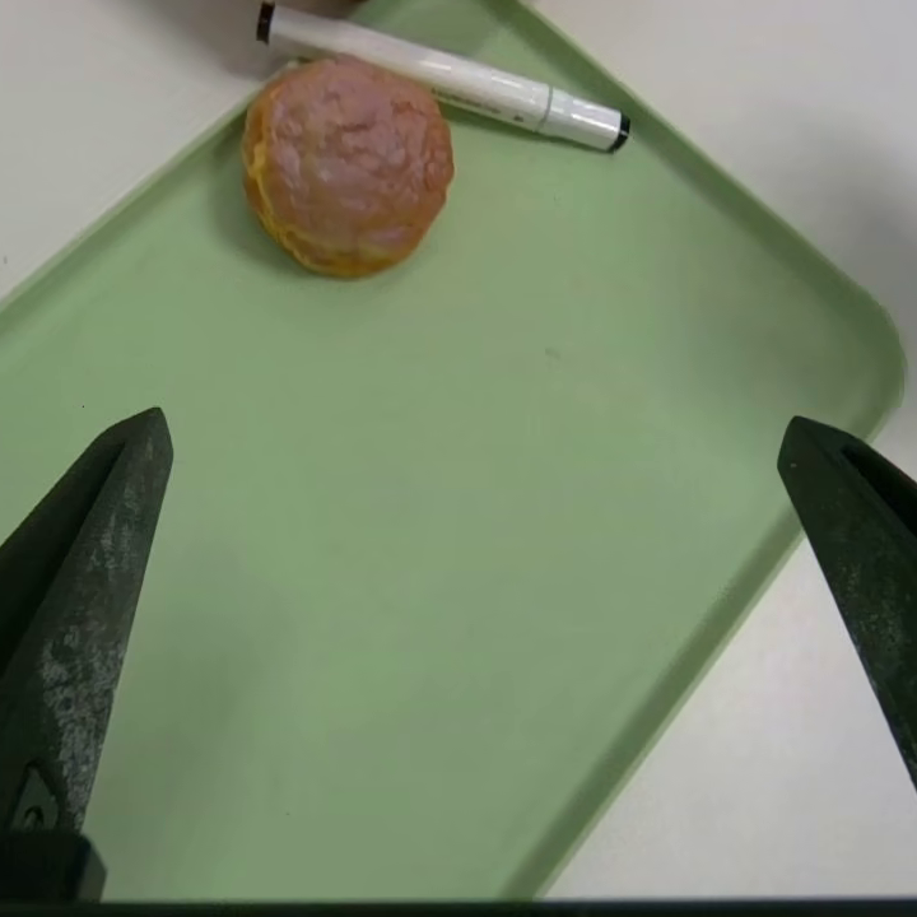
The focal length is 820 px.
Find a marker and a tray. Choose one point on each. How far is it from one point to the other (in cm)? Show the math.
Marker: pixel (487, 91), depth ~ 31.9 cm
Tray: pixel (475, 539), depth ~ 29.6 cm
Gap across the image ~ 17.2 cm
Depth gap = 31.9 - 29.6 = 2.3 cm
Distance = sqrt(gap across the image**2 + depth gap**2) = sqrt(17.2**2 + 2.3**2) = 17.4 cm
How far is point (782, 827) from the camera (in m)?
0.288
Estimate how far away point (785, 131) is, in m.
0.360
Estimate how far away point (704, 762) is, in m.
0.290
